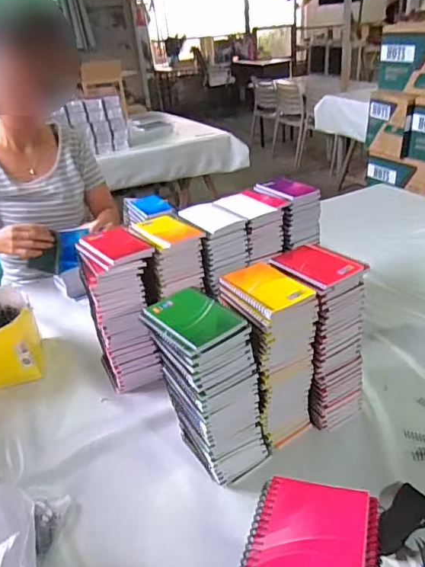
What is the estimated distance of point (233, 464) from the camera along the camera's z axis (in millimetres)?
683

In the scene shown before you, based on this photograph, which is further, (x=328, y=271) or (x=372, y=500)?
(x=328, y=271)

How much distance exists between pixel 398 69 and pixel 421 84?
0.131 metres

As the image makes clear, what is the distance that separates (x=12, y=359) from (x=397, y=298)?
832mm

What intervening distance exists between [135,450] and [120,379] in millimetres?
153

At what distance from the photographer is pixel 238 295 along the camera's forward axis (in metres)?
0.657

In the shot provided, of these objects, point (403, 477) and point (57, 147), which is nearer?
point (403, 477)

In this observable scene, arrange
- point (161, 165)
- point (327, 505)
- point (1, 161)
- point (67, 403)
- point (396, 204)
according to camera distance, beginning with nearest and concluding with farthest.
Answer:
point (327, 505) → point (67, 403) → point (1, 161) → point (396, 204) → point (161, 165)

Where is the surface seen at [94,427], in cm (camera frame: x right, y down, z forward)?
(-20.4, 25.5, 83.1)

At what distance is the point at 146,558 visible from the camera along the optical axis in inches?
23.81

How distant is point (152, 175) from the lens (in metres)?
2.603

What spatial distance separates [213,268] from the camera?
0.891 metres

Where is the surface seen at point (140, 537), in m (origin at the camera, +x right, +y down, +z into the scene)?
(-0.099, 0.354, 0.643)

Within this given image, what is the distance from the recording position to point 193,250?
85.1cm

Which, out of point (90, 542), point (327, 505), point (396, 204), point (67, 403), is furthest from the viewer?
point (396, 204)

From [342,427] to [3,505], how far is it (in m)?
0.502

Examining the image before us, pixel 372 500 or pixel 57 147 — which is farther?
pixel 57 147

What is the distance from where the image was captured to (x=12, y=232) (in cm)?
111.5

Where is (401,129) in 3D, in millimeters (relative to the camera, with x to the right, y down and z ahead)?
(881, -712, 2131)

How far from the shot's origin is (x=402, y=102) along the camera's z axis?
2.082 metres

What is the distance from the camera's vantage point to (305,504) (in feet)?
1.165

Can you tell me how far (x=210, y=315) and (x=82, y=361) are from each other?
0.485 m

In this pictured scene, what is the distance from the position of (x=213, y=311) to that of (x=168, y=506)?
1.036 ft
